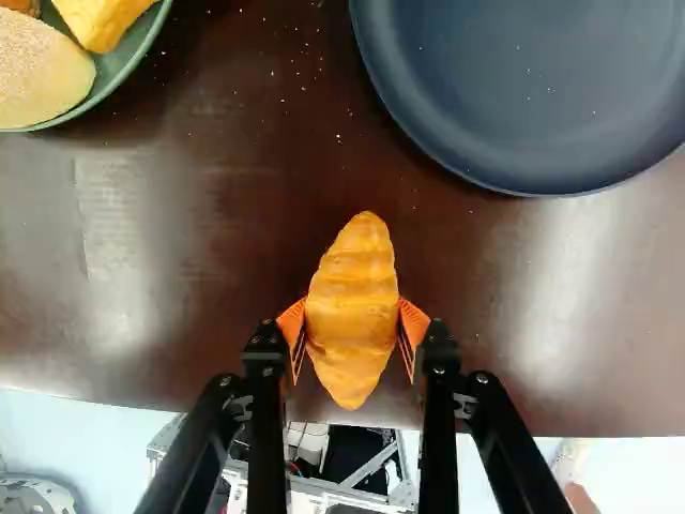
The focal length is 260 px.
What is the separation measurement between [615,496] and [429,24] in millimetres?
2091

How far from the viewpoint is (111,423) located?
3.711 feet

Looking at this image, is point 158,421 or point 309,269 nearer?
point 309,269

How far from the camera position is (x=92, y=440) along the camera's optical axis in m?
1.160

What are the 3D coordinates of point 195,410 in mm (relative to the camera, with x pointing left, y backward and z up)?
(67, -107, -60)

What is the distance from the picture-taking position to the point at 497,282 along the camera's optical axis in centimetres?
19.5

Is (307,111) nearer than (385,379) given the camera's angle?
Yes

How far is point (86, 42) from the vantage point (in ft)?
0.461

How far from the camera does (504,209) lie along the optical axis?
0.604 ft

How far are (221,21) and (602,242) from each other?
310mm

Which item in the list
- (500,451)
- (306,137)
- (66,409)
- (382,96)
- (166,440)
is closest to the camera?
(500,451)

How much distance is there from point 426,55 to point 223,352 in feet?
0.863

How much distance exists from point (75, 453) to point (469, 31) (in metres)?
2.073

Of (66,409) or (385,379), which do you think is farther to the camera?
(66,409)

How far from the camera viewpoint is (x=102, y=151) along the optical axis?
7.15 inches

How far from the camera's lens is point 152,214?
0.190 m

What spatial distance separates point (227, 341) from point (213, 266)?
63mm

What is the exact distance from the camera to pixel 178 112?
6.92 inches

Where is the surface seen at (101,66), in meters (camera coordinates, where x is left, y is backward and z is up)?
(0.170, -0.163, 0.136)

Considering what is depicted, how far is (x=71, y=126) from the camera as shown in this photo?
0.179m

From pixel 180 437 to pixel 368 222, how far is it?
0.134 metres

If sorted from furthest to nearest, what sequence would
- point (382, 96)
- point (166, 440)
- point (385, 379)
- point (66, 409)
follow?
point (66, 409) > point (166, 440) > point (385, 379) > point (382, 96)

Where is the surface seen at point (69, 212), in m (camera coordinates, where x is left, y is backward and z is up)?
(0.221, -0.191, 0.043)
